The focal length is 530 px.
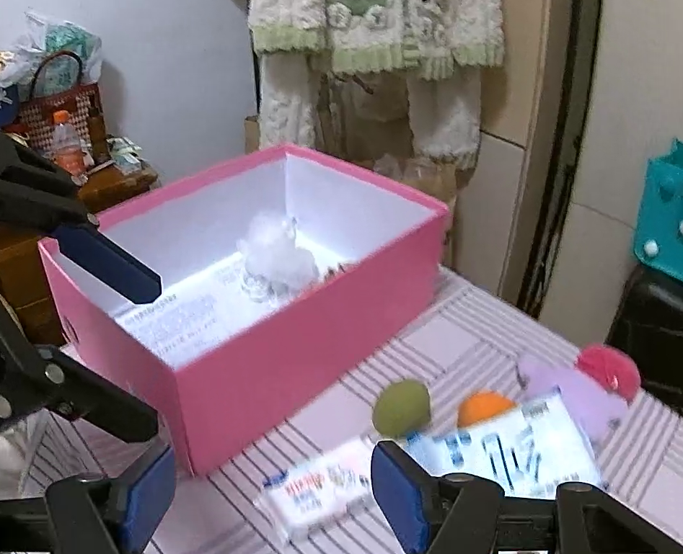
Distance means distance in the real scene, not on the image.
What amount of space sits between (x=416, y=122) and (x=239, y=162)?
87.0 cm

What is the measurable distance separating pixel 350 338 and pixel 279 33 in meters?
0.678

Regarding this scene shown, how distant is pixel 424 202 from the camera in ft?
1.546

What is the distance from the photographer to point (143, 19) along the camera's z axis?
1.285 metres

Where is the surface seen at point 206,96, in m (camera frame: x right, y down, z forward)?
(-0.388, -0.549, 1.521)

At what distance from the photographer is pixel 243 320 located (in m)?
0.486

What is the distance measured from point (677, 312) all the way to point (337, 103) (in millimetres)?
1144

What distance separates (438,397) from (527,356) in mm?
84

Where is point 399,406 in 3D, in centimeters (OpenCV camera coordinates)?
(4.2, 9.1, 37.2)

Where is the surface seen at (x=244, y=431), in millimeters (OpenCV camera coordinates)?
(-67, 107, 361)

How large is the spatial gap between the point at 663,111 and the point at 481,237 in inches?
26.25

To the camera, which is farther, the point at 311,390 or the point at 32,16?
the point at 32,16

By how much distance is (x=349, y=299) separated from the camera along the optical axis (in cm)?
39.2

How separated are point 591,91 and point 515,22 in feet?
0.905

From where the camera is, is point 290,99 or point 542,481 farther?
point 290,99

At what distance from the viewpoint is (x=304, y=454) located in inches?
14.60

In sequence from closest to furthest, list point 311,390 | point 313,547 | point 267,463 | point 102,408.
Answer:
point 102,408 < point 313,547 < point 267,463 < point 311,390

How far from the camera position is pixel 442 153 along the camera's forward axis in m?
1.317

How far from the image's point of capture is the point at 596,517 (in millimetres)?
81

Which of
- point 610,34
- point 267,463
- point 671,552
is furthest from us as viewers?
point 610,34

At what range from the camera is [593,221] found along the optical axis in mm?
1081

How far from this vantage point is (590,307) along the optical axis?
1165 millimetres

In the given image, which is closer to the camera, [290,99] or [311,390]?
[311,390]
